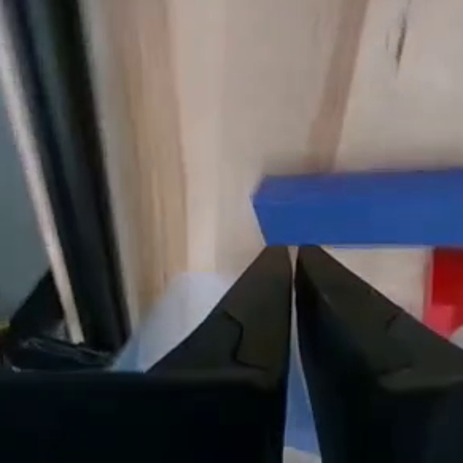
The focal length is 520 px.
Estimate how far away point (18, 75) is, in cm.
19.2
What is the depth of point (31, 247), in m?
1.868
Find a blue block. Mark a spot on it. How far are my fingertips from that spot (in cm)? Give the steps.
Where the fingertips would meet: at (296, 271), depth ≈ 11.0 cm
Blue block: at (377, 207), depth ≈ 17.7 cm
Ahead = object depth − fingertip depth = 17.7 − 11.0 = 6.7 cm
Right of the fingertips ≈ 3.4 cm
Down from the fingertips ≈ -1.0 cm
Straight-line distance = √(ahead² + right² + down²) = √(6.7² + 3.4² + (-1.0)²) = 7.6 cm
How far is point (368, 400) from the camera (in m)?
0.061
